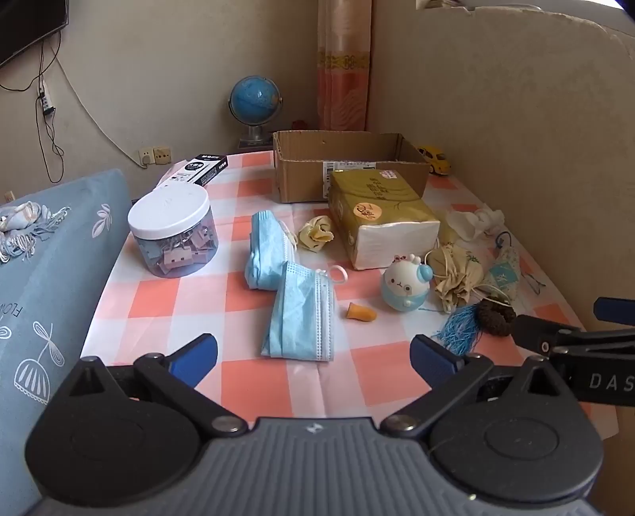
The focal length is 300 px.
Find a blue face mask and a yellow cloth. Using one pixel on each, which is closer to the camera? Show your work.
Blue face mask: at (301, 328), depth ≈ 23.5 cm
Yellow cloth: at (314, 233), depth ≈ 31.9 cm
Depths: 23.5 < 31.9
Closer: blue face mask
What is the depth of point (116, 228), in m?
0.77
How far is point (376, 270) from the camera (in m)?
0.32
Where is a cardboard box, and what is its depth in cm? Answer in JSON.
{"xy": [303, 174], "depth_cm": 38.7}
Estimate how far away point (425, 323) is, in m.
0.27
